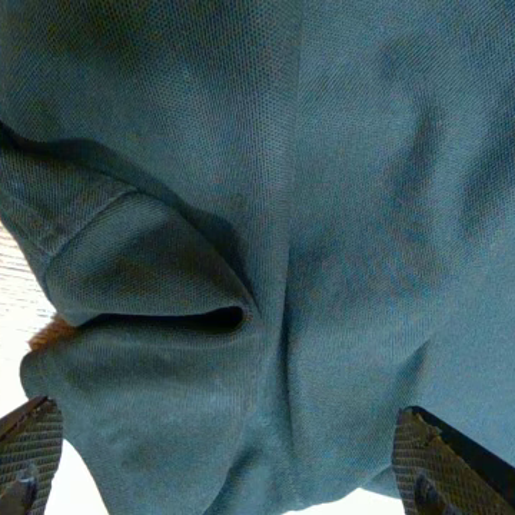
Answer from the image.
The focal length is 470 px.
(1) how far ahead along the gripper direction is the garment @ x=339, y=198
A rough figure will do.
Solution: 10 cm
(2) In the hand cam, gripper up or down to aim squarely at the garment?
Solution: up
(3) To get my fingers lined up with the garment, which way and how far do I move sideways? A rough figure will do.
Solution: right 4 cm
